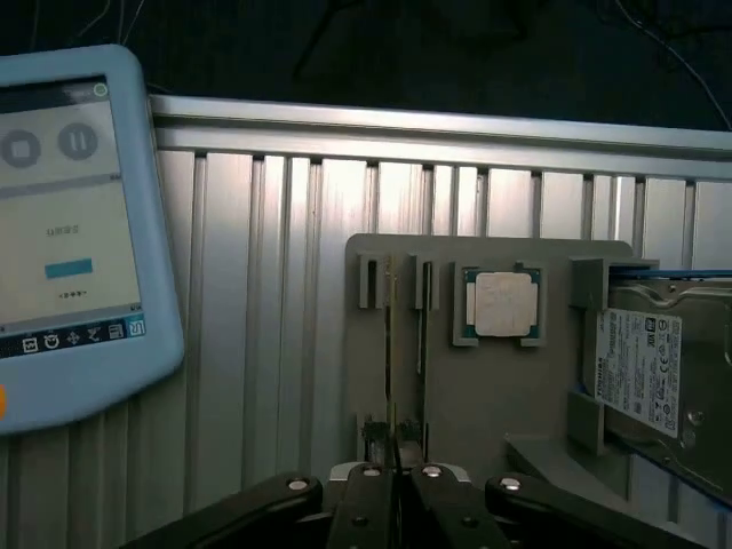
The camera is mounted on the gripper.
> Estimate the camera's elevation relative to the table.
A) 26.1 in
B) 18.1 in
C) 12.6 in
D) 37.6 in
C
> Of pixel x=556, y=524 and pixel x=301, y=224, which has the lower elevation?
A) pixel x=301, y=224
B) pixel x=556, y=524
A
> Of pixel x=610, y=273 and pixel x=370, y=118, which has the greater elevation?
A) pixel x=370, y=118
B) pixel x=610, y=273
B
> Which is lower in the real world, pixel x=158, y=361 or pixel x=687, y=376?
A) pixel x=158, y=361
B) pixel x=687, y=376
A
